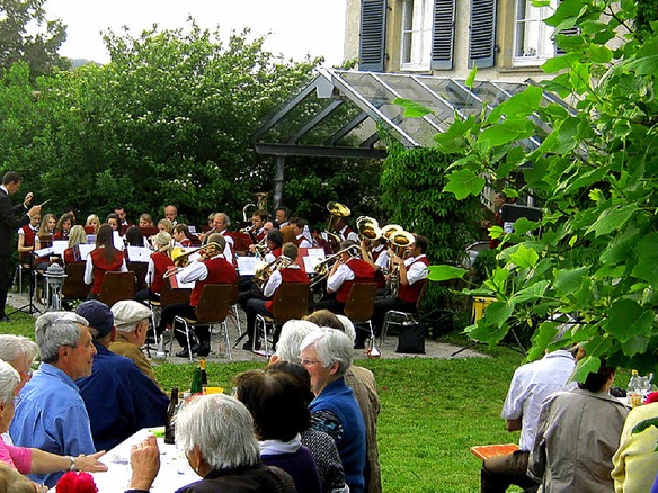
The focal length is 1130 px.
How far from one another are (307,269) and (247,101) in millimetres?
7768

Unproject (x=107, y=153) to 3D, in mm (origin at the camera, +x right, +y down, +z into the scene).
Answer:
(-4318, -1813, 22011)

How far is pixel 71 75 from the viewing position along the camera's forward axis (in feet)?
87.3

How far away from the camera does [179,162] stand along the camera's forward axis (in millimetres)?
23200

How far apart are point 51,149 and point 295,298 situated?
9.06 metres

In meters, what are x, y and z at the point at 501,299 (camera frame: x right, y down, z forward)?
(0.42, 0.13, 2.71)

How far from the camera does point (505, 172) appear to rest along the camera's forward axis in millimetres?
2815

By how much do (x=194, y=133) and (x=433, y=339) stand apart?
833 centimetres

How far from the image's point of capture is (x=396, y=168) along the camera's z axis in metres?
17.6

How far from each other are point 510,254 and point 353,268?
12576mm

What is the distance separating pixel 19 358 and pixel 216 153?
58.8 ft

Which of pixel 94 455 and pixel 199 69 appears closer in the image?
pixel 94 455

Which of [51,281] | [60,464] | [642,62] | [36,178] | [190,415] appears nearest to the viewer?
[642,62]

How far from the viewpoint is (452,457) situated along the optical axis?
9.98m

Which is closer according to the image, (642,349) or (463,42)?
(642,349)

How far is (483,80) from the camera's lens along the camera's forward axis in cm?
2102

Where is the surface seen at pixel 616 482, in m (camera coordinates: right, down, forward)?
(1.33, 1.09, 5.23)

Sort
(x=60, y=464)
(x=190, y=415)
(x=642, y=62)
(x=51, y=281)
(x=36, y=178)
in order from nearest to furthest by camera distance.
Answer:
(x=642, y=62)
(x=190, y=415)
(x=60, y=464)
(x=51, y=281)
(x=36, y=178)

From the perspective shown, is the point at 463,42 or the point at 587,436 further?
the point at 463,42

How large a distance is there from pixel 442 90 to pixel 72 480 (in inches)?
630

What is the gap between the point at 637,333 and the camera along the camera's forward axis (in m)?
2.49

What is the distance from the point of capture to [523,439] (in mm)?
7060

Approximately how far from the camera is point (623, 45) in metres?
2.82
